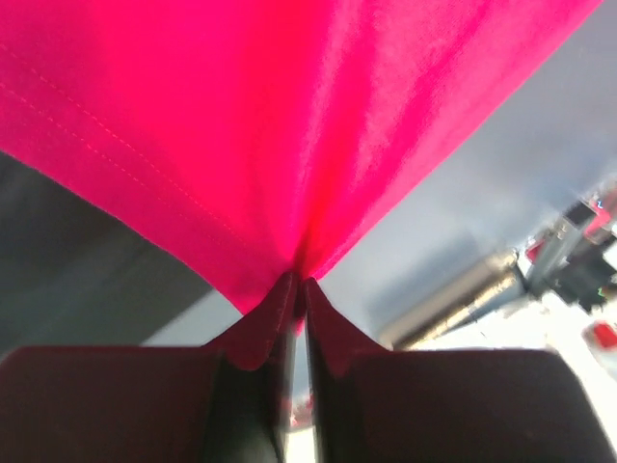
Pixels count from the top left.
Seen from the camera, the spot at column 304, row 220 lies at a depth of 0.14m.
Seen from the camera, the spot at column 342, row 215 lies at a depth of 0.14m.
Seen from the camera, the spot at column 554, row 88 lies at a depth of 0.23m.
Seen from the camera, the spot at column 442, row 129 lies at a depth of 0.16m.
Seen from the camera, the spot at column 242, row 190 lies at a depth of 0.14m.
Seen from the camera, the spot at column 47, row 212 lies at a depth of 0.12m.
